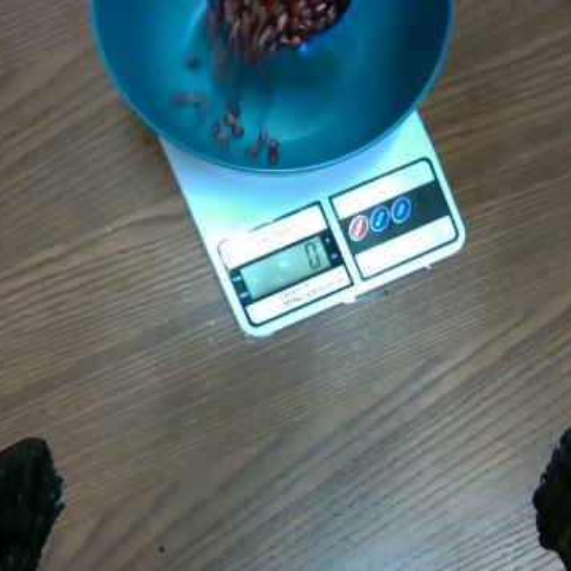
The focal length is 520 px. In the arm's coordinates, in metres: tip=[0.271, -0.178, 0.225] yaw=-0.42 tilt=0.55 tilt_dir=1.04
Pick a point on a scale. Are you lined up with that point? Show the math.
Scale: pixel (395, 214)
Spot straight below the gripper: (283, 371)
Error right in the picture ~ 0.067 m
Error up in the picture ~ 0.098 m
Picture right, in the arm's axes = (cos(yaw), sin(yaw)) = (cos(-0.42), sin(-0.42)) = (0.913, -0.408)
Picture up, in the arm's axes = (-sin(yaw), cos(yaw)) = (0.408, 0.913)
Move = error right * picture right + error up * picture up = 0.067 * (0.913, -0.408) + 0.098 * (0.408, 0.913) = (0.101, 0.062) m
Goal = tip + move = (0.271, -0.178) + (0.101, 0.062) = (0.372, -0.116) m
Distance to move = sqrt(0.101**2 + 0.062**2) = 0.119 m
Lined up (within 0.02 m)? 0.119 >= 0.02, so no
